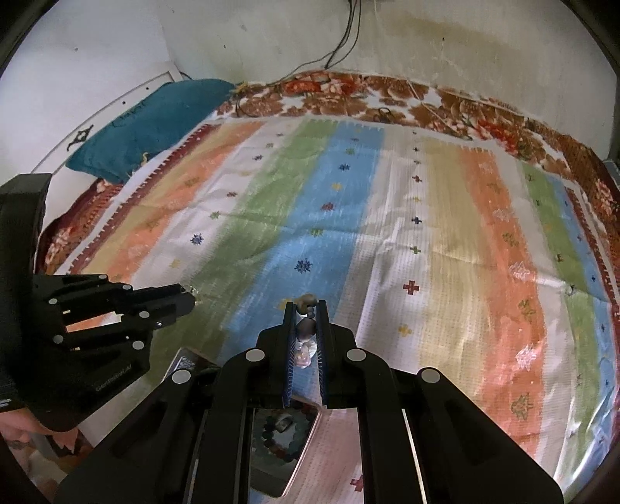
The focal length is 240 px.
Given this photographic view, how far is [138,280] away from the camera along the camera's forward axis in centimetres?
31.5

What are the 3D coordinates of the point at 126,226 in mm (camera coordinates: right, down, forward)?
(-402, -59, 408)

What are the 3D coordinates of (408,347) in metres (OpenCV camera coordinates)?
(0.106, 0.101, 0.226)

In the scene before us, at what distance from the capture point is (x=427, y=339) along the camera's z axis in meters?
0.23

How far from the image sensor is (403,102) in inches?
23.48

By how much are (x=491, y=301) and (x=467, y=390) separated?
0.12 meters

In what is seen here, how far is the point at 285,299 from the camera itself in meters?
0.29

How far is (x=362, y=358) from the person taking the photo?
0.241 feet

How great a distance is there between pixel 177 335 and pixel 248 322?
0.316 ft

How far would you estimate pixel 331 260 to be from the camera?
31.1 cm

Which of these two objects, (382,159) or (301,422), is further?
(382,159)

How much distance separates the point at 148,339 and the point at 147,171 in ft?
2.12

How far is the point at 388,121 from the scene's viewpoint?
560mm

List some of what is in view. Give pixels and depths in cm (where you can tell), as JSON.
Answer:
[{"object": "beaded bracelet", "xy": [303, 329]}, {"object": "teal pillow", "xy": [150, 119], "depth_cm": 56.8}]

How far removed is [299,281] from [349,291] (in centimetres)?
6.4

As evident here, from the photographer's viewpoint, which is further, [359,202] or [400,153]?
[400,153]

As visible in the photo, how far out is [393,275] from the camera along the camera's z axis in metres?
0.28

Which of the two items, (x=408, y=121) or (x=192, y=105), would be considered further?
(x=192, y=105)
